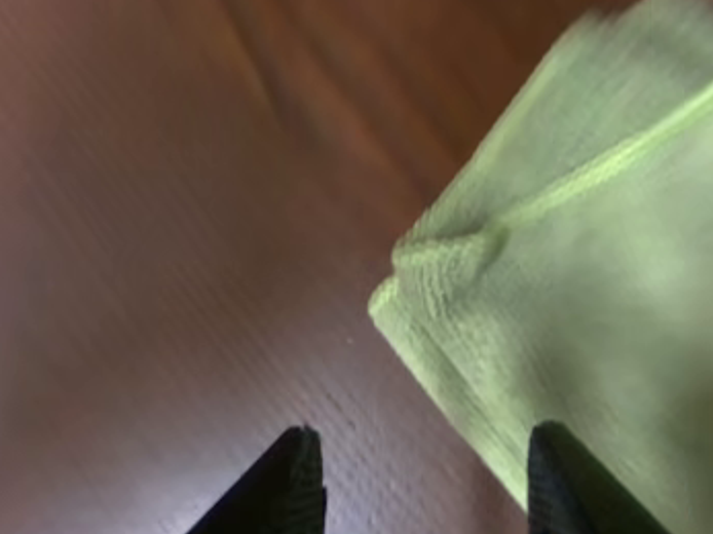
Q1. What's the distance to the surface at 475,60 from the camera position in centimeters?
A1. About 19.6 cm

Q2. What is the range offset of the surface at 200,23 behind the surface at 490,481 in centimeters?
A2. About 5.2 cm

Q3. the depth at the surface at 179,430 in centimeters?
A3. About 20.6 cm

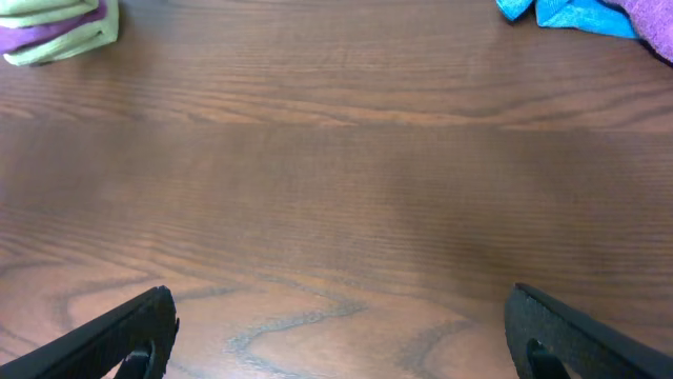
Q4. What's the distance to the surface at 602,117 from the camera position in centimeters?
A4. About 31.2 cm

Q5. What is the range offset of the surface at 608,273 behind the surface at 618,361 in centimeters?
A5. About 19.7 cm

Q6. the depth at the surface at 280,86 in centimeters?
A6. About 40.3 cm

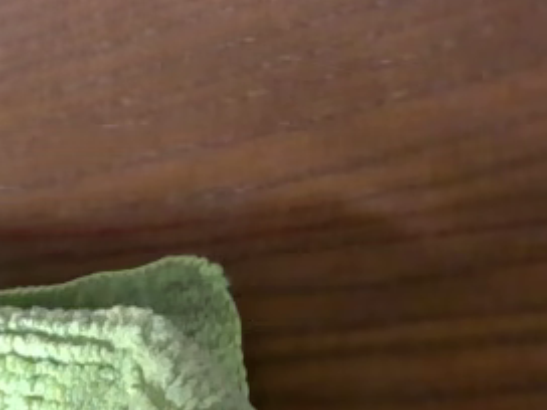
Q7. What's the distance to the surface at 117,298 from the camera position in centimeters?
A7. About 13.0 cm

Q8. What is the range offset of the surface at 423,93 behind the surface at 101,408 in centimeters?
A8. About 2.4 cm

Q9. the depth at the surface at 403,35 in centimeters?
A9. About 14.4 cm

